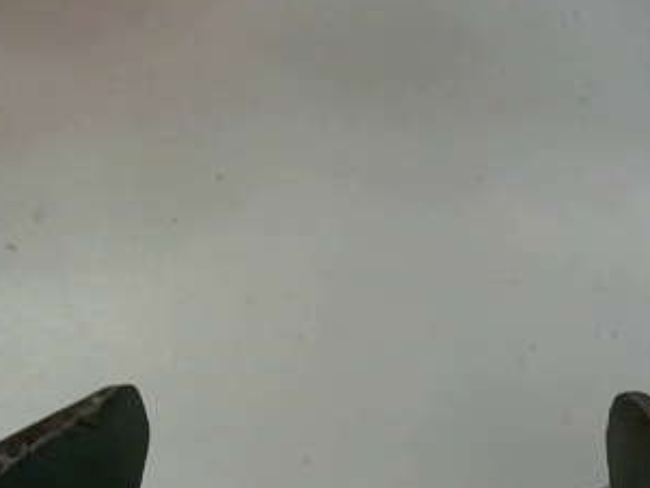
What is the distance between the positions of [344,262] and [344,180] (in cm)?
5.1

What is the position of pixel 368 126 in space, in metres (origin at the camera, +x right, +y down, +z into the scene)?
(0.028, -0.072, 0.532)

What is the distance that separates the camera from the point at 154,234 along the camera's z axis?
1.388 ft

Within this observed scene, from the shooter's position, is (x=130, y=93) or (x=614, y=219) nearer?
(x=130, y=93)

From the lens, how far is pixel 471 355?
53.0cm

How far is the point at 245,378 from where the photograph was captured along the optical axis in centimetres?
42.9

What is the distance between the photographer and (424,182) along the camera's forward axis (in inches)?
21.58

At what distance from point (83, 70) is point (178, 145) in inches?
2.23

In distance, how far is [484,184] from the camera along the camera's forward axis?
1.919 feet

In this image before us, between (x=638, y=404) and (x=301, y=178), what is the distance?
0.37 m

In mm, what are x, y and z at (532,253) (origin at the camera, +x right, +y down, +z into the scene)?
(148, 7, 594)

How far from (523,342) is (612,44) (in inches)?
12.83

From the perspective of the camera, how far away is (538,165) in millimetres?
628

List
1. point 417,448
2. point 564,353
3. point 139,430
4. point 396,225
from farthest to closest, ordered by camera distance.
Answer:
point 564,353 → point 396,225 → point 417,448 → point 139,430

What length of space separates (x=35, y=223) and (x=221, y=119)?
0.395 feet

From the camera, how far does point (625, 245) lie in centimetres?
67.0

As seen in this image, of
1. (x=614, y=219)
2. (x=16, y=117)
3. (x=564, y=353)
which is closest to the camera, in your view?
(x=16, y=117)

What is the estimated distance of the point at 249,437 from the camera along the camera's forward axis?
421 millimetres

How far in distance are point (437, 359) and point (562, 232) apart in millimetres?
175

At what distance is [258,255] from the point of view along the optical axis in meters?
0.46

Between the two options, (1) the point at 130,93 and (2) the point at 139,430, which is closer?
(2) the point at 139,430

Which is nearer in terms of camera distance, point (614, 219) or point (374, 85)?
point (374, 85)

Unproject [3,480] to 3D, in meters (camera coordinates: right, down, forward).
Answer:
(-0.038, 0.028, 0.102)
